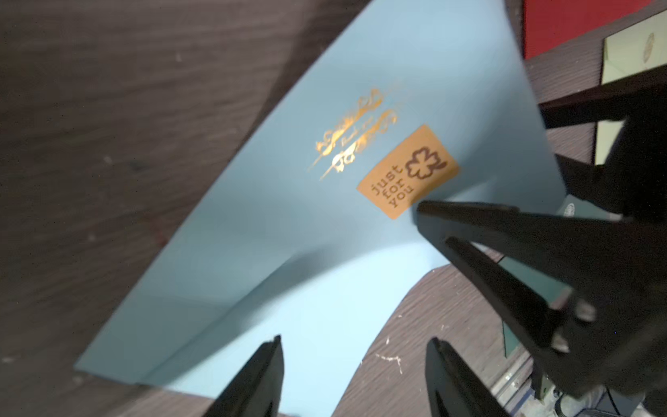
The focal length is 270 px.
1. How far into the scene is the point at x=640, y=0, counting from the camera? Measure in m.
Its depth is about 0.221 m.
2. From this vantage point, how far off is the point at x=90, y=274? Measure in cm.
8.1 cm or so.
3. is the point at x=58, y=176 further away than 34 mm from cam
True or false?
true
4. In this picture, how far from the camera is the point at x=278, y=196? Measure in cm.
Its depth is about 10.0 cm.
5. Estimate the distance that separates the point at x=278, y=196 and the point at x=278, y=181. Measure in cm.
It's about 0.5 cm.
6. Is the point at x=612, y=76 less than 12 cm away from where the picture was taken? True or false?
false
